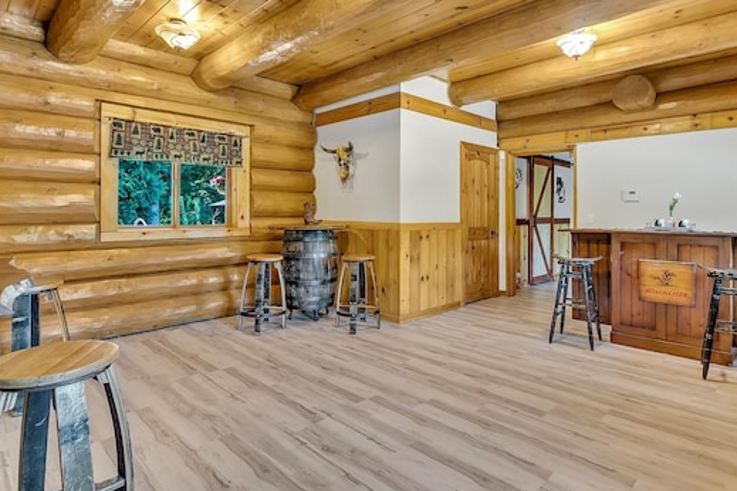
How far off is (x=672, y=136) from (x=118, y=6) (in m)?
5.60

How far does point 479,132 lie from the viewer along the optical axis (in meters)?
5.73

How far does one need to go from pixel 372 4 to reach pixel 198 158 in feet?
9.60

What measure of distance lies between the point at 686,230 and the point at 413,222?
268cm

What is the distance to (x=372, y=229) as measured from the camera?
5.02 meters

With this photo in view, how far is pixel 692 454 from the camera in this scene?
205 cm

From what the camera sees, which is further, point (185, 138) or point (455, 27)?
point (185, 138)

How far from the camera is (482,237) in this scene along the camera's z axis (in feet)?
19.2

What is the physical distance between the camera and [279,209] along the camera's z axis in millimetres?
5552

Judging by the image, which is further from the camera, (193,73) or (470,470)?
(193,73)

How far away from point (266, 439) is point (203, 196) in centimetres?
352

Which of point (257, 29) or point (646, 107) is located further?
point (646, 107)

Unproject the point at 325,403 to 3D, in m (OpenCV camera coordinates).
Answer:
(-0.27, 1.03, 2.77)

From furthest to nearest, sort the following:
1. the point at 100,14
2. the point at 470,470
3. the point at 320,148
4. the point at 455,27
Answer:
1. the point at 320,148
2. the point at 455,27
3. the point at 100,14
4. the point at 470,470

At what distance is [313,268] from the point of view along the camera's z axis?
4707 millimetres

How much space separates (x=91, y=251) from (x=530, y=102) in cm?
558

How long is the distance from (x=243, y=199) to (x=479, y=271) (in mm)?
3378

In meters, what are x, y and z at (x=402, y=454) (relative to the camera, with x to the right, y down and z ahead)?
(0.19, 1.08, 2.17)

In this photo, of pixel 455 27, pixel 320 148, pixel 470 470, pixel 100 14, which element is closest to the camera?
pixel 470 470

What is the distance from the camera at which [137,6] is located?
2991 millimetres

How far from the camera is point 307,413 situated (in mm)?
2651

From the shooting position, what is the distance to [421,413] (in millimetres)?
2594

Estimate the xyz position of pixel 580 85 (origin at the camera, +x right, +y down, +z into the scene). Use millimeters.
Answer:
(2779, -2094, 5041)
